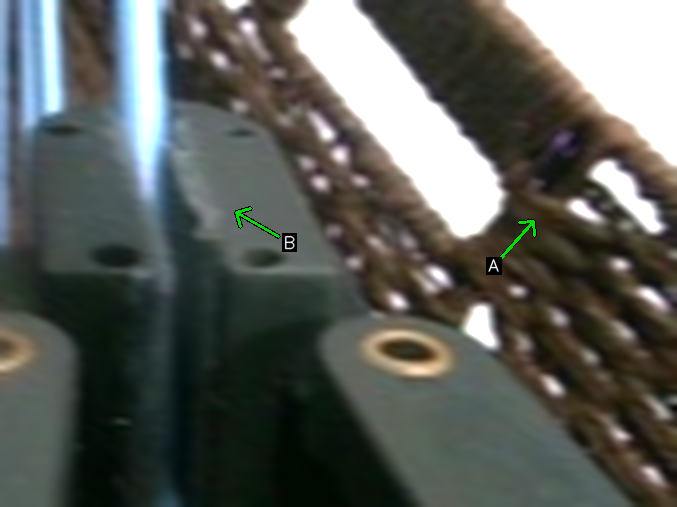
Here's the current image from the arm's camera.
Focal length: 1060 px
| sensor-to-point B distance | 96 millimetres |
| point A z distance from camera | 258 millimetres |
